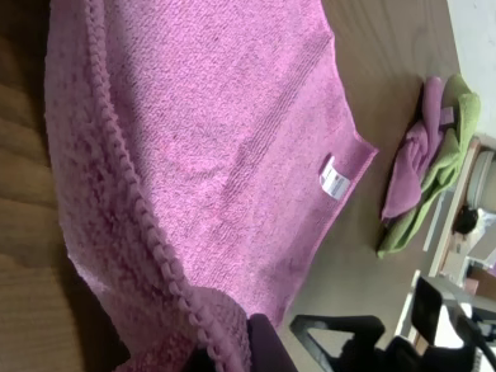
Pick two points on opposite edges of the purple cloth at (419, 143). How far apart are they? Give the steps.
Actual size ≈ 18.4 cm
Edge pixels: (393, 217), (442, 84)
Apparent size = sqrt((442 - 393)^2 + (217 - 84)^2) = 142 px
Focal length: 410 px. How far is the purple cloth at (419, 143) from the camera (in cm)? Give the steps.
Depth = focal length * actual size / apparent size = 410 * 18.4 / 142 = 53.1 cm
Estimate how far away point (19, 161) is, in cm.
14.0
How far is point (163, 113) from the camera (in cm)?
18.6
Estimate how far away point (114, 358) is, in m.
0.207
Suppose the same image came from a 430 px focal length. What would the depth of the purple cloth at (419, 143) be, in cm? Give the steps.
Depth = focal length * actual size / apparent size = 430 * 18.4 / 142 = 55.7 cm
